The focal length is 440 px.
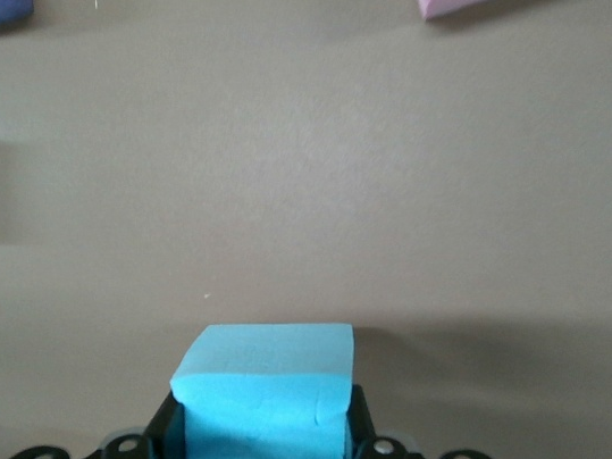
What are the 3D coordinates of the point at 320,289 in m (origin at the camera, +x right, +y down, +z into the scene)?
(0.008, 0.032, 0.235)

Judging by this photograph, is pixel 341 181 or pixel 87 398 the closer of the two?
pixel 341 181

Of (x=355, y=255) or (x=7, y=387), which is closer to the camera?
(x=355, y=255)

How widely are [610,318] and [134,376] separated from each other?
0.26 metres

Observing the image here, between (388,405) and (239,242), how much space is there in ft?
0.39

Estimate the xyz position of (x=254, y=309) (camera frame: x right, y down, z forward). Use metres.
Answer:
(-0.028, 0.045, 0.242)

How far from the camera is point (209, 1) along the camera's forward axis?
253 millimetres

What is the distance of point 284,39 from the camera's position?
243mm

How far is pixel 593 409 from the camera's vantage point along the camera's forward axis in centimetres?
20.6

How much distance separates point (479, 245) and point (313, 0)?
15.6 cm

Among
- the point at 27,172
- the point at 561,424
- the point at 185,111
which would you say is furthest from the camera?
the point at 27,172

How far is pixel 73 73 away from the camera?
0.887ft

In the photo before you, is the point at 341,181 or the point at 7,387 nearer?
the point at 341,181

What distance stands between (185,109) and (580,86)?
0.20 meters

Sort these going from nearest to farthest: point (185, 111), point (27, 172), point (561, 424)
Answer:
1. point (561, 424)
2. point (185, 111)
3. point (27, 172)

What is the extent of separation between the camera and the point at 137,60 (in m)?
0.26

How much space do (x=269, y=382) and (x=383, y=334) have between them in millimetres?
106

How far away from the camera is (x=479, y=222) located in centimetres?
21.9

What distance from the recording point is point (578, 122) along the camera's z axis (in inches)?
8.31

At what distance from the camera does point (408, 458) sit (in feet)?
0.36

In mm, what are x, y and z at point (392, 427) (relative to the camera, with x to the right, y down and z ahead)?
(45, 104, 225)

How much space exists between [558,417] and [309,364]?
0.475ft

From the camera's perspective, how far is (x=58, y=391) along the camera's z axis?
0.881 feet
